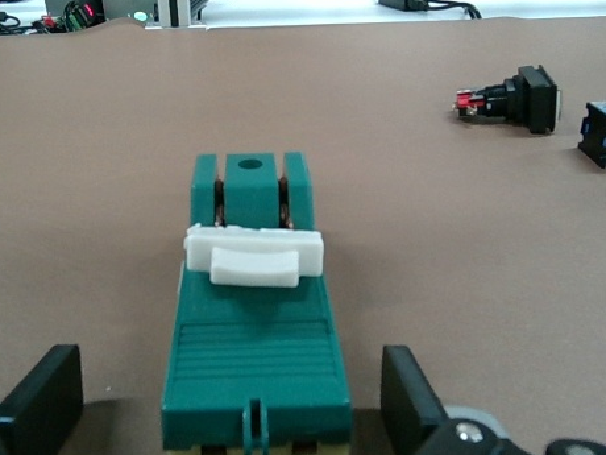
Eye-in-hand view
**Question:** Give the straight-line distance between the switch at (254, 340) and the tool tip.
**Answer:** 1.6 inches

